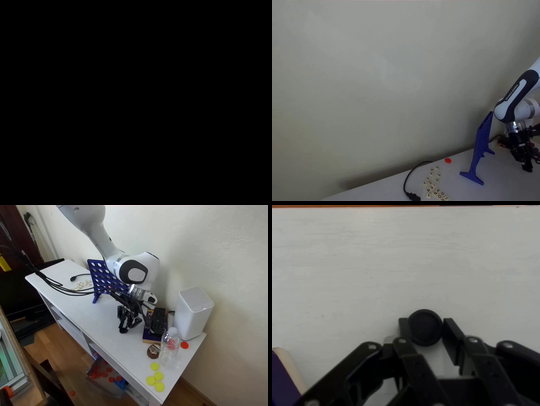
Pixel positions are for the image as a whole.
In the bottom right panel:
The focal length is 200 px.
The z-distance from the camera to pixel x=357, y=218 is 191mm.
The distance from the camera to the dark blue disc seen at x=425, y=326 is 173mm.
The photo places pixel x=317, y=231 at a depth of 184mm.
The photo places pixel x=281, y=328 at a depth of 164mm.
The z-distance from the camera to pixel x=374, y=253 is 187mm.
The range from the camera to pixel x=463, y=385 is 94mm.
